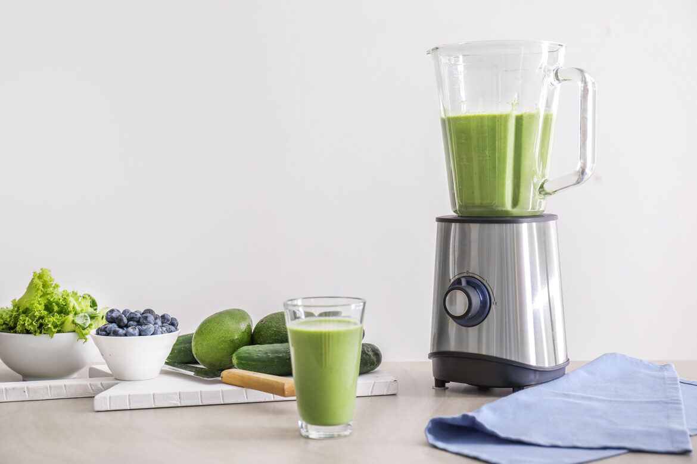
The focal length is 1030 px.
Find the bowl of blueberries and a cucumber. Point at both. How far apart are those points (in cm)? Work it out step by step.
Bowl of blueberries: pixel (136, 342), depth ≈ 115.7 cm
Cucumber: pixel (282, 358), depth ≈ 116.8 cm
Offset across the image ≈ 16.5 cm
Depth offset = 116.8 - 115.7 = 1.1 cm
Total distance = √(offset across the image² + depth offset²) = √(16.5² + 1.1²) = 16.5 cm
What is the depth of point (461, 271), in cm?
115.0
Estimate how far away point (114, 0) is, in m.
1.502
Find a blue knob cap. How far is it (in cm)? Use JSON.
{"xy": [467, 301], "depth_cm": 112.8}
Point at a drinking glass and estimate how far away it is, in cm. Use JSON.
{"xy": [325, 361], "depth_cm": 99.2}
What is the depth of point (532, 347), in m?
1.126
